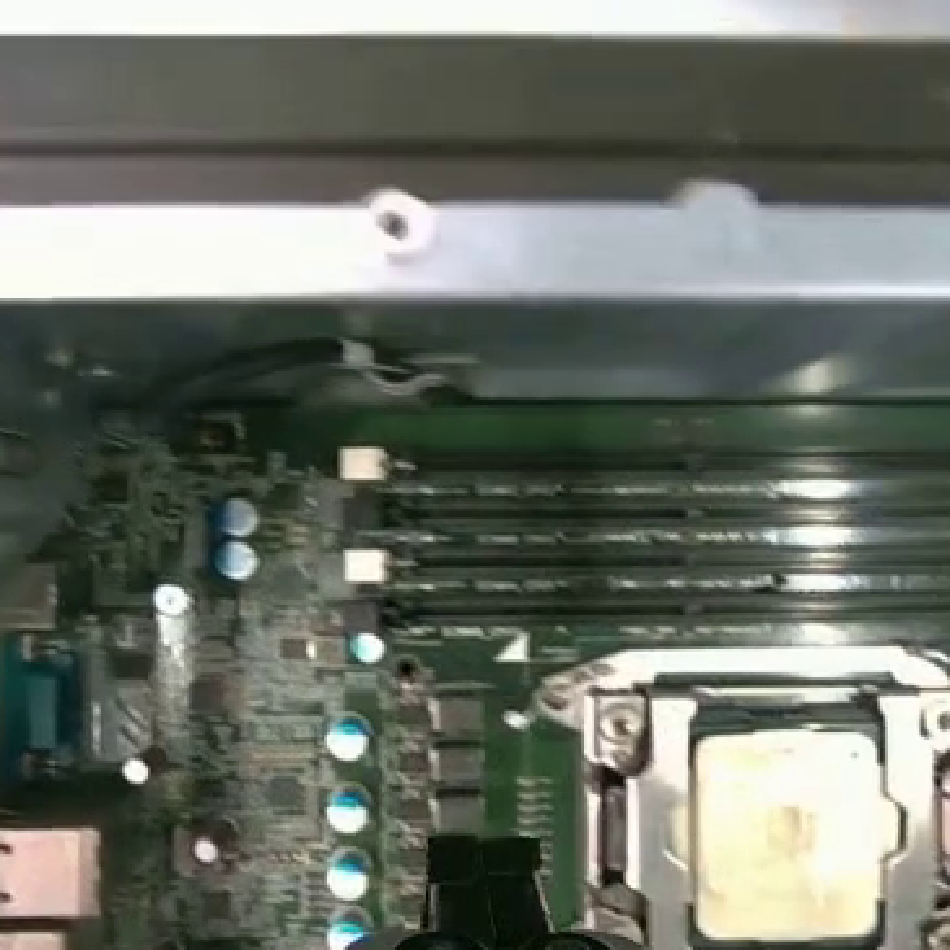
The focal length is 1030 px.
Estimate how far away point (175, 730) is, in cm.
21.9
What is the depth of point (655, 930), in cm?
21.4
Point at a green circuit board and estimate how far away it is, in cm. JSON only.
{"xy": [388, 572], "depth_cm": 20.7}
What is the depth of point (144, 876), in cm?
21.8
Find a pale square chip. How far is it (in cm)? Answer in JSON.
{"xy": [792, 818], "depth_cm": 21.3}
